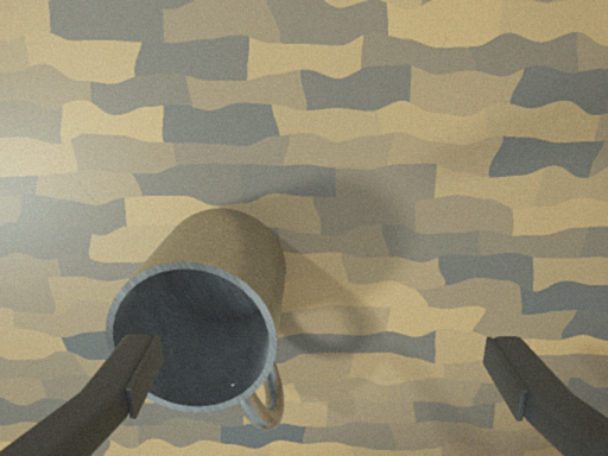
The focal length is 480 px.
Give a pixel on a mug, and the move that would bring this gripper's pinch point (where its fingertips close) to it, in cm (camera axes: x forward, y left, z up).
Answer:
(210,315), offset (13.4, 5.9, -1.5)

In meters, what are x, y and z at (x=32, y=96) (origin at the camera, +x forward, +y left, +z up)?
(0.240, 0.137, 0.066)

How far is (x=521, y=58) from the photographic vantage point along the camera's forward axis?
0.231 m

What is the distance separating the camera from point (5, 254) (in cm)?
26.7

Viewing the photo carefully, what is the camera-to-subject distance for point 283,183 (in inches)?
9.92

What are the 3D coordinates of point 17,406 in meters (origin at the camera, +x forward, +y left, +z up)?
(0.299, 0.180, -0.112)

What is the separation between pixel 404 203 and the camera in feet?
0.834

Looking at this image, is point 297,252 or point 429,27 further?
point 297,252

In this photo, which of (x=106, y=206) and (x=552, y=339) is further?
(x=552, y=339)

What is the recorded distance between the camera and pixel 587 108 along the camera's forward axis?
23.8cm

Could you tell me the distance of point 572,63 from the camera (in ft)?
0.759

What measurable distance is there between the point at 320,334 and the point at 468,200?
113mm

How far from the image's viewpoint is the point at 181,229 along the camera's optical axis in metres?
0.231

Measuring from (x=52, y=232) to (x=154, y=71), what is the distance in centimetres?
10.6

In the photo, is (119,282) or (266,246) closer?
(266,246)

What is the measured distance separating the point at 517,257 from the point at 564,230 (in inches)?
1.10

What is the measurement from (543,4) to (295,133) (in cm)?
13.1

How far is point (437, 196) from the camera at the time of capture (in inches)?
9.96
